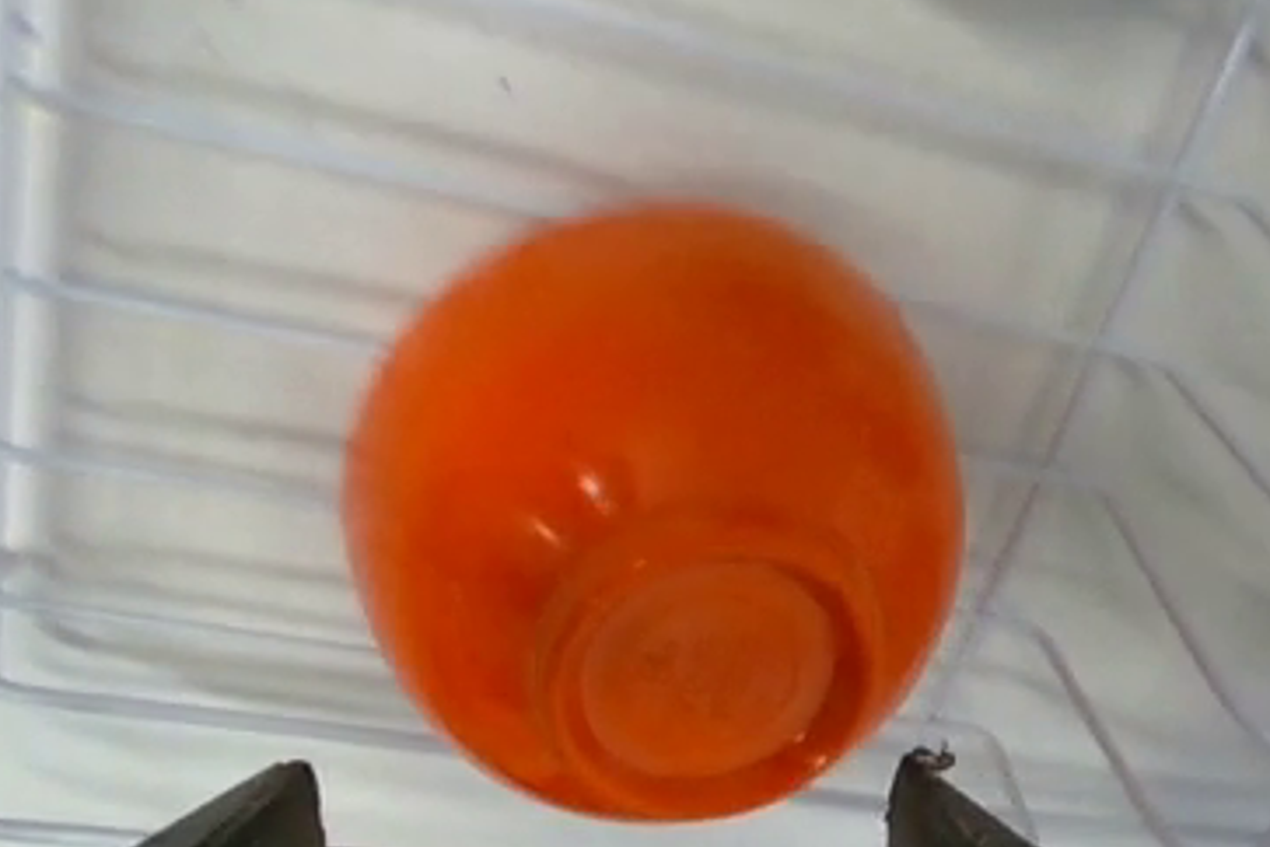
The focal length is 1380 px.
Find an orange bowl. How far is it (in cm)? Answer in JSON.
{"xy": [655, 516], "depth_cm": 19.7}
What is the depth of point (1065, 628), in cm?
31.6
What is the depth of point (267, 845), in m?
0.13
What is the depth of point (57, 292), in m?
0.23
